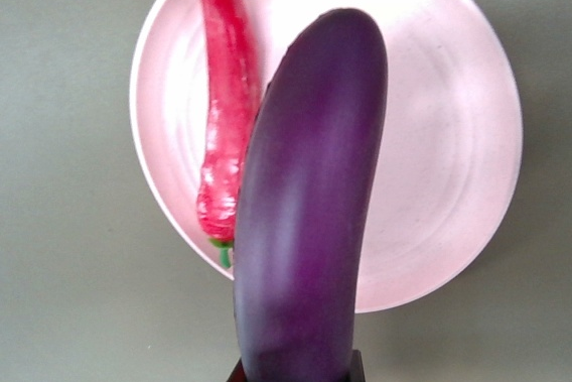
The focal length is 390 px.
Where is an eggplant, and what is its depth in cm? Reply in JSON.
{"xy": [314, 145], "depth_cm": 8.8}
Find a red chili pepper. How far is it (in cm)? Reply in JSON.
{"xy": [234, 75], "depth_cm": 18.0}
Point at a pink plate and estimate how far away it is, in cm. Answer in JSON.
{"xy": [450, 152], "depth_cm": 19.3}
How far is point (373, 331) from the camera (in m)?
0.276
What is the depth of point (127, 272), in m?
0.306
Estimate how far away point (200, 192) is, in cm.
21.6
